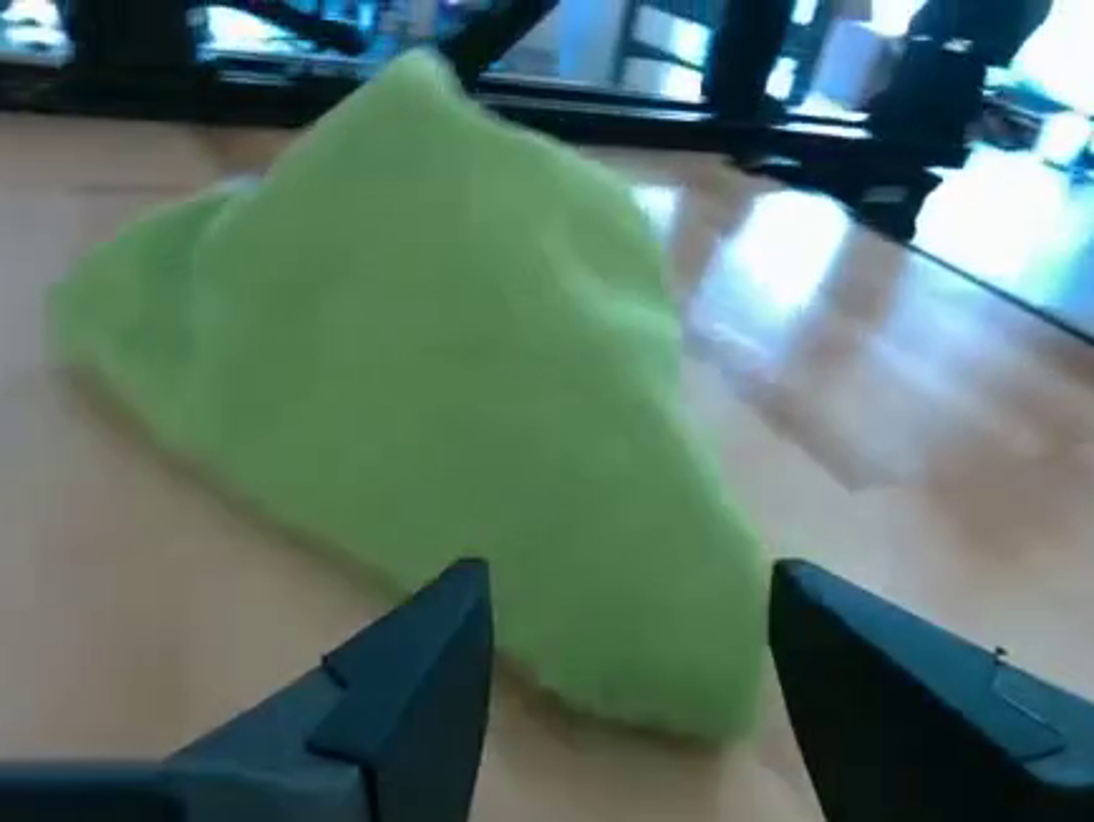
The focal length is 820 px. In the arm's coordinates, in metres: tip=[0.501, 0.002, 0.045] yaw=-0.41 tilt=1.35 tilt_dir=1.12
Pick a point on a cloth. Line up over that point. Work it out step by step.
Cloth: at (434, 376)
Where the gripper would land: (586, 808)
Gap right in the image: about -0.036 m
Gap up in the image: about 0.060 m
Image right, in the arm's axes = (cos(yaw), sin(yaw)) = (cos(-0.41), sin(-0.41)) = (0.917, -0.399)
Image up, in the arm's axes = (-sin(yaw), cos(yaw)) = (0.399, 0.917)
Move = gap right * image right + gap up * image up = -0.036 * (0.917, -0.399) + 0.060 * (0.399, 0.917) = (-0.009, 0.069) m
New position = tip + move = (0.501, 0.002) + (-0.009, 0.069) = (0.492, 0.071) m
Length of the move = sqrt((-0.009)^2 + 0.069^2) = 0.070 m
Lined up already (within 0.02 m)? 0.070 >= 0.02, so no
